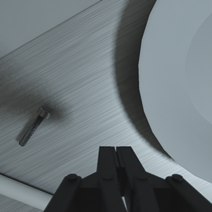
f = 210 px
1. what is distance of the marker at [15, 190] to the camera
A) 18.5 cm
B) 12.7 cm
A
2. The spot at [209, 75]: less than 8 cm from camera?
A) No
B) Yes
A
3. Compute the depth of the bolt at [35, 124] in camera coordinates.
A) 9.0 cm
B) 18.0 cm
B
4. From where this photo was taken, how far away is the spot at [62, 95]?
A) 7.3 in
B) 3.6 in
A
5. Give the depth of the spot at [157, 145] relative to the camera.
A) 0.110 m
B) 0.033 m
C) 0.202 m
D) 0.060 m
C
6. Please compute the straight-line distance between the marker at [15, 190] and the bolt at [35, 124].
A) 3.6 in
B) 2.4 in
B
